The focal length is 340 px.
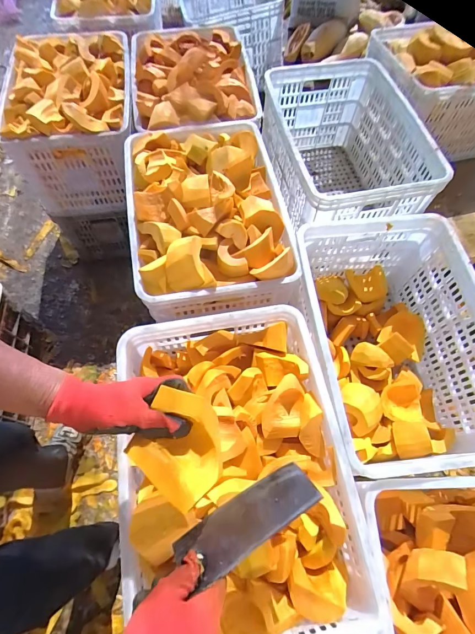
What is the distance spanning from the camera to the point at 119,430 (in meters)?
0.365

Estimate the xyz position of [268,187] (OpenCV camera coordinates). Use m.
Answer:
(0.073, -0.309, 0.802)

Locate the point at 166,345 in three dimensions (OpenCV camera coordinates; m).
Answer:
(-0.144, 0.058, 0.686)

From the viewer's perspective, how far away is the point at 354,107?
41.57 inches

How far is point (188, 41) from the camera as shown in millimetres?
1029

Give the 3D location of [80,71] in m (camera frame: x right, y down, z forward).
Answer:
(-0.449, -0.699, 0.960)

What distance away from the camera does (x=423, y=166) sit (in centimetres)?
81.7

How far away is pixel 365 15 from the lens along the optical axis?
1.326 meters

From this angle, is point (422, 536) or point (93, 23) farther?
point (93, 23)

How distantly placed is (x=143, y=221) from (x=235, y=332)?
31.2 cm

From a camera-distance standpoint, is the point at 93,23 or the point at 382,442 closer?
the point at 382,442

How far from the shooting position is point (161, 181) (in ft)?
2.563

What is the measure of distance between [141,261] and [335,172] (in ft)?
2.539

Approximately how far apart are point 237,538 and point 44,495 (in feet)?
2.768

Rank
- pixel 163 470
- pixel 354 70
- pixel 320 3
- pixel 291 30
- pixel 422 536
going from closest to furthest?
pixel 163 470, pixel 422 536, pixel 354 70, pixel 320 3, pixel 291 30

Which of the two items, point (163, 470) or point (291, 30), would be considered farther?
point (291, 30)

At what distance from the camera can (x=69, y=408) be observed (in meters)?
0.343

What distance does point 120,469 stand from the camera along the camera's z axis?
0.521m

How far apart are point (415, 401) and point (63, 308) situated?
3.827 feet

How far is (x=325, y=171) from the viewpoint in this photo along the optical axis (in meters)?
1.136

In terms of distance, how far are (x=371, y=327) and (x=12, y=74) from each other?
1.230 m

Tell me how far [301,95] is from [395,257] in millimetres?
579

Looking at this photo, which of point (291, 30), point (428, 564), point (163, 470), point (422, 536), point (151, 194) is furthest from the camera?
point (291, 30)
